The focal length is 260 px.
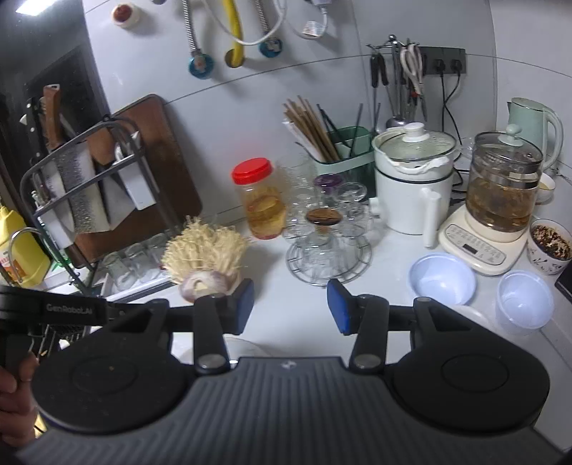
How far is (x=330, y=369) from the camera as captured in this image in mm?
53

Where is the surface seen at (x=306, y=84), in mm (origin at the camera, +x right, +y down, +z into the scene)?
(41, -317, 563)

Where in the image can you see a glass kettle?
(501,193)

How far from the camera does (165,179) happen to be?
52.3 centimetres

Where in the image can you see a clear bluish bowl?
[523, 298]

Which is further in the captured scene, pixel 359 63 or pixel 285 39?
pixel 359 63

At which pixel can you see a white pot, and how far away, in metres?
(414, 178), 0.441 metres

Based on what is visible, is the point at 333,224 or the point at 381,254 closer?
the point at 333,224

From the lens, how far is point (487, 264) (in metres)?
0.363

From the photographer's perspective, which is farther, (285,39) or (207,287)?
(285,39)

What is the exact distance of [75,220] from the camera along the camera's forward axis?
40.7 cm

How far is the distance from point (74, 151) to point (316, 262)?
47.9cm

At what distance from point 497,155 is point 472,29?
0.650 meters

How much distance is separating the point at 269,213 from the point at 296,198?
0.125 meters

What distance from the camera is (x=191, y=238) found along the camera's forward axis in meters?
0.464

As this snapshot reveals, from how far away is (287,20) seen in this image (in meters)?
0.470

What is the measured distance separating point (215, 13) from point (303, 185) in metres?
0.421

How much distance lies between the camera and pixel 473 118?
0.734 m

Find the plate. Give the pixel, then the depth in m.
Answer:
(243, 347), 0.341 m

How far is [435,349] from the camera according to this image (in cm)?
5.5

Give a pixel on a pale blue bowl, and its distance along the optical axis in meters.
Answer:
[442, 281], 0.407 meters

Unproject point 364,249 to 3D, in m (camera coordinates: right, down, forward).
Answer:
(0.153, 0.061, 0.520)
